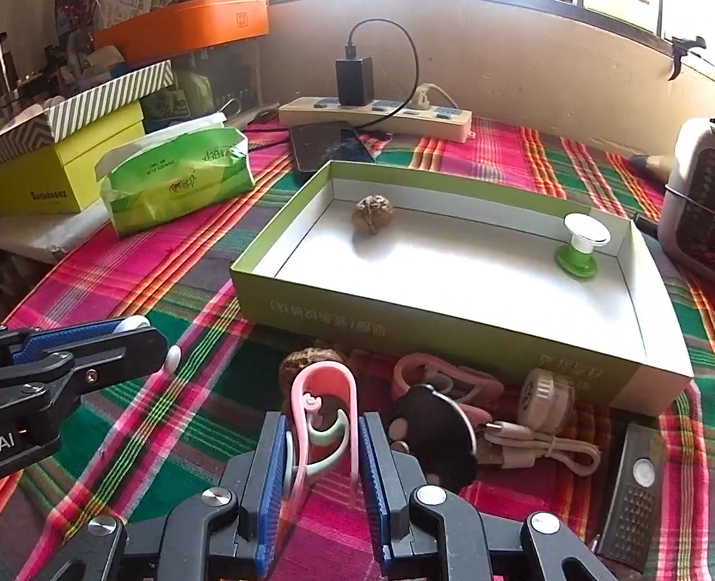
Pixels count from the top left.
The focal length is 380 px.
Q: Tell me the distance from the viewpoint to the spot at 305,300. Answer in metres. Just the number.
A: 0.175
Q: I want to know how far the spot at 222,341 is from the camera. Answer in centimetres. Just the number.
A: 19.3
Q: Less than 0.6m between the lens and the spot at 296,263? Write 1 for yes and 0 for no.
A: 1
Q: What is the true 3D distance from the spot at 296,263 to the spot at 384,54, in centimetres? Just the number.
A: 46.8
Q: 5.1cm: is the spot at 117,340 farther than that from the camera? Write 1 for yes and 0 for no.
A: 1
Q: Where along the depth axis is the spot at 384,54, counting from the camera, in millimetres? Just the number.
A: 522
